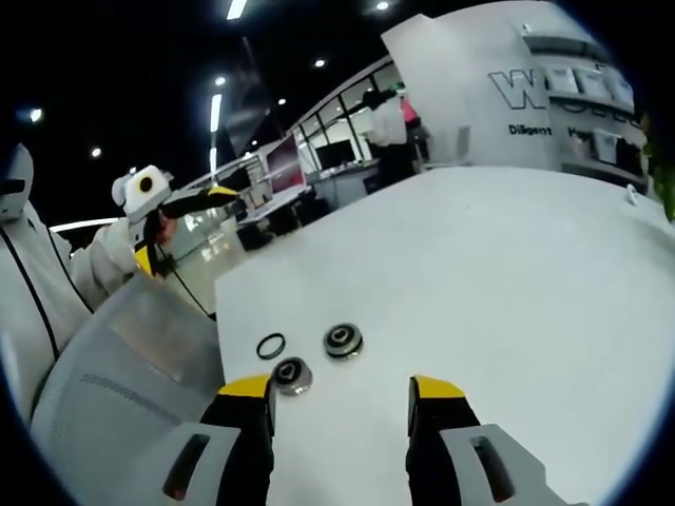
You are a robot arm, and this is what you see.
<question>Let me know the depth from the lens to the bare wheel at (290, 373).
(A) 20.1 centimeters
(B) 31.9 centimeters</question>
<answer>A</answer>
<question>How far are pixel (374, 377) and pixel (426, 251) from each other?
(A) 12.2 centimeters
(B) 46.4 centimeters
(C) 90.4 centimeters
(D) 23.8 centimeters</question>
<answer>D</answer>
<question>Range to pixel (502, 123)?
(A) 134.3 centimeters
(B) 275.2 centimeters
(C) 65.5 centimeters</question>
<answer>A</answer>
